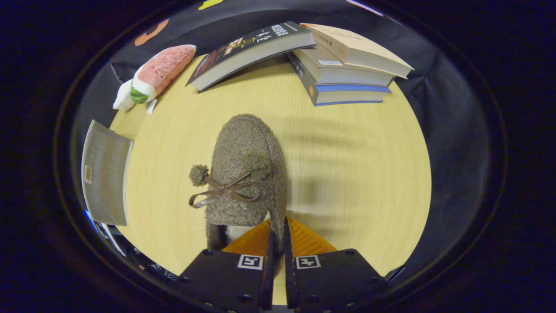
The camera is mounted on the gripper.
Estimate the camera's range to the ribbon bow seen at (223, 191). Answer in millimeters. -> Approximately 115 mm
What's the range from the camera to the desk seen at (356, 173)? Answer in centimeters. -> Approximately 17.6 cm
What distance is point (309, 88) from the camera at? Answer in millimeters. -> Approximately 199 mm
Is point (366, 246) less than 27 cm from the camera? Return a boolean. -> True
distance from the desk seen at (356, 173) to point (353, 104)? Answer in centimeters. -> Approximately 14.4 cm
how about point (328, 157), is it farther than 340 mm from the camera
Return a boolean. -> False
